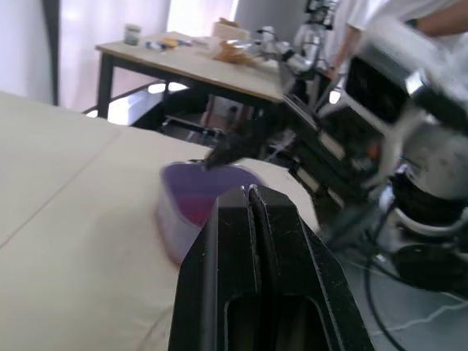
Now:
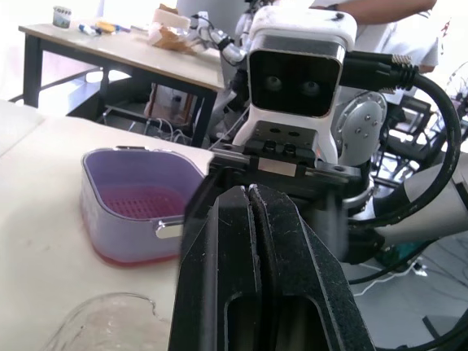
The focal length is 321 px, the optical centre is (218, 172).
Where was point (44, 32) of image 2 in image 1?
[116, 50]
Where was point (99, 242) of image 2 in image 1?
[175, 250]
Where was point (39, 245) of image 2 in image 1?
[122, 249]
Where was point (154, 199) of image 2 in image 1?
hidden
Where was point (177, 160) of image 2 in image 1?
[244, 173]
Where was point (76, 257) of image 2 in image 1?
[153, 263]
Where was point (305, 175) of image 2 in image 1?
moved
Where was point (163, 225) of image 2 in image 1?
hidden
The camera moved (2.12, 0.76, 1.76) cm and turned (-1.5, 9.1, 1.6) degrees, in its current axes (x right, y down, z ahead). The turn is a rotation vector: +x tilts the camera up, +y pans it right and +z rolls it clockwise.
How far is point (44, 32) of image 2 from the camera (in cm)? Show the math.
Same point in image 1: (116, 50)
Lens distortion: small
Corrected for the turn = (116, 50) rotated by (1.5, -9.1, -1.6) degrees = (51, 35)
Parallax in x = 51 - 44 = 7 px, too small to triangulate
Depth ≈ 106.6 cm
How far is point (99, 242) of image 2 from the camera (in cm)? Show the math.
Same point in image 1: (175, 250)
Lens distortion: small
Corrected for the turn = (175, 250) rotated by (1.5, -9.1, -1.6) degrees = (124, 246)
Parallax in x = 124 - 99 = 25 px
Pixels from centre = 124 - 218 = -94 px
Depth = (focal length * move right - pixels from centre * move ahead) / parallax = (321 * 2.12 - (-94) * 1.76) / 25 = (680.52 - (-165.44)) / 25 = 845.96 / 25 = 33.8 cm
